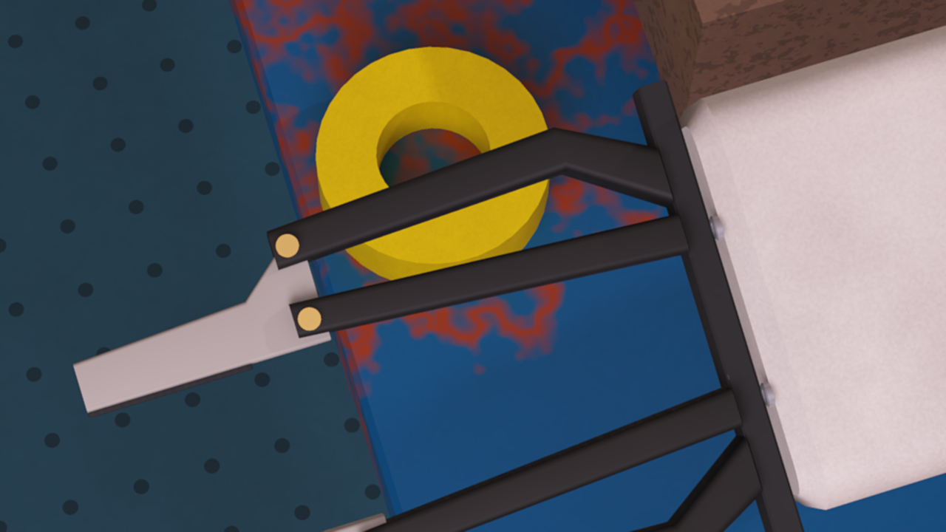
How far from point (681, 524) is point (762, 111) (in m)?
0.083

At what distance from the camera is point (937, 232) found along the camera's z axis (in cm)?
59.7

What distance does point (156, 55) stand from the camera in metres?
1.906

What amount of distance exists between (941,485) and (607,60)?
157 millimetres

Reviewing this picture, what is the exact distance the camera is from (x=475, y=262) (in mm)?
604

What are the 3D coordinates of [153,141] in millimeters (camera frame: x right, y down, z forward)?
(-196, -76, 1885)

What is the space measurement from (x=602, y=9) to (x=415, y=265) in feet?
0.338

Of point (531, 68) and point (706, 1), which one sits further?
point (531, 68)

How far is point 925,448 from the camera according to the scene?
596 millimetres

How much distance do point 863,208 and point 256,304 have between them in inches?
4.73

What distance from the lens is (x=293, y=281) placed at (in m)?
0.604

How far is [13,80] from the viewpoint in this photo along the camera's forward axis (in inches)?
74.76

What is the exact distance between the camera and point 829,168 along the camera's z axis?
1.956ft

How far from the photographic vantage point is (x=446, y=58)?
868 millimetres

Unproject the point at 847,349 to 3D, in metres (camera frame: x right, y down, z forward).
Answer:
(0.073, 0.016, 0.595)

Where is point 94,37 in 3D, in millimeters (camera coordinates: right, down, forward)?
(-236, -142, 1910)

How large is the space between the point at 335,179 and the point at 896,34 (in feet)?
0.531

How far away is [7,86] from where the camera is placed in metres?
1.897

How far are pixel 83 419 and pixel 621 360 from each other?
100.5cm

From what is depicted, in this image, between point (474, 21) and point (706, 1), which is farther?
point (474, 21)
